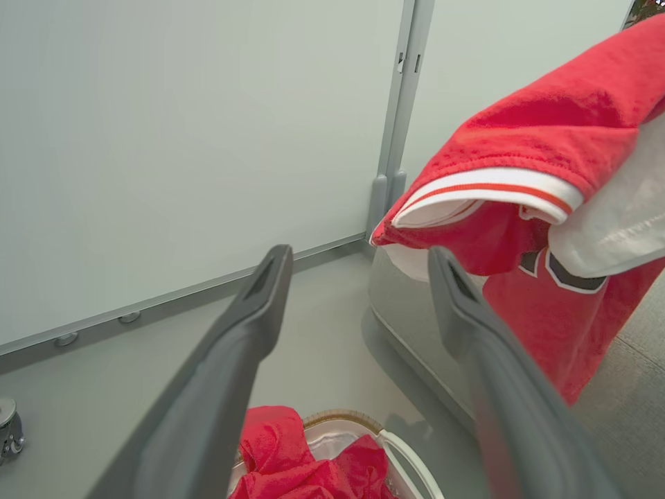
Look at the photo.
[INFO] the surface at (x=233, y=374) depth (from camera): 0.068 metres.
[INFO] the basket near (x=391, y=443) depth (from camera): 0.384 metres.
[INFO] the surface at (x=429, y=73) depth (from camera): 0.721 metres.
[INFO] the surface at (x=231, y=354) depth (from camera): 0.070 metres.
[INFO] the surface at (x=298, y=143) depth (from camera): 0.640 metres.
